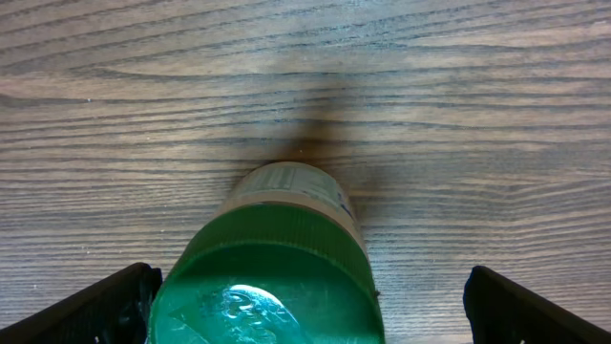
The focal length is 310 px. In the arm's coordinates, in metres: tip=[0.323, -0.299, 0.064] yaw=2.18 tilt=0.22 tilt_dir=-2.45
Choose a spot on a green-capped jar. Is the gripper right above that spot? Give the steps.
Green-capped jar: at (268, 285)
Spot straight below the gripper: (303, 282)
Offset right in the image: about -0.008 m
Offset up in the image: about 0.012 m
Image right, in the arm's axes = (cos(yaw), sin(yaw)) = (cos(2.18), sin(2.18)) = (-0.572, 0.820)
Image up, in the arm's axes = (-sin(yaw), cos(yaw)) = (-0.820, -0.572)
Move = offset right * image right + offset up * image up = -0.008 * (-0.572, 0.820) + 0.012 * (-0.820, -0.572) = (-0.005, -0.013) m
Target = tip + move = (0.323, -0.299) + (-0.005, -0.013) = (0.318, -0.312) m
Length of the move = sqrt((-0.005)^2 + (-0.013)^2) = 0.014 m
Lined up (within 0.02 m)? 0.014 < 0.02, so yes
